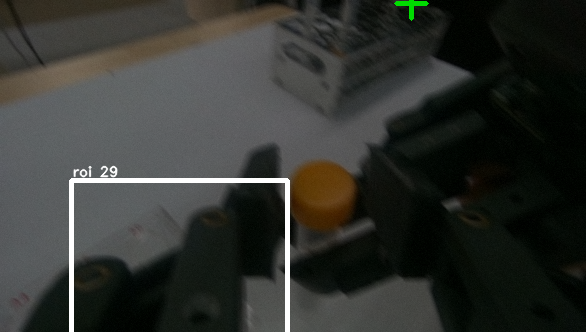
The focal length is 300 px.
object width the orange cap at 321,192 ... 2.0 cm
